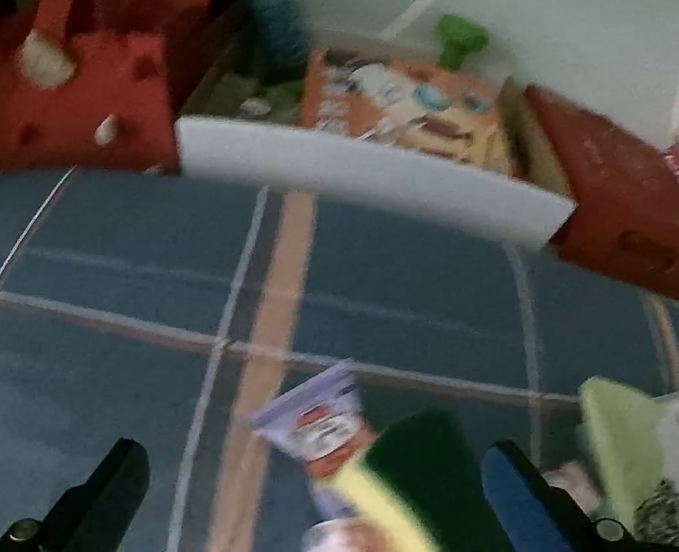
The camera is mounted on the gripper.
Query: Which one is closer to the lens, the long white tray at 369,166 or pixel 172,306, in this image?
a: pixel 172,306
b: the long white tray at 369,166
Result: a
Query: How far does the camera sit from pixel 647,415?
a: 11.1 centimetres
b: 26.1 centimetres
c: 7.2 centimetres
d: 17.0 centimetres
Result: b
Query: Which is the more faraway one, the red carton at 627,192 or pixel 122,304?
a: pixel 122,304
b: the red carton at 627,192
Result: b
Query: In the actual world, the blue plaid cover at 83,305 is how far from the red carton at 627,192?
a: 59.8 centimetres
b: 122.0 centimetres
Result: a
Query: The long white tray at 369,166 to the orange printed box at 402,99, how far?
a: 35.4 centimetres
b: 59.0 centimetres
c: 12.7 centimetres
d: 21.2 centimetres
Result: c
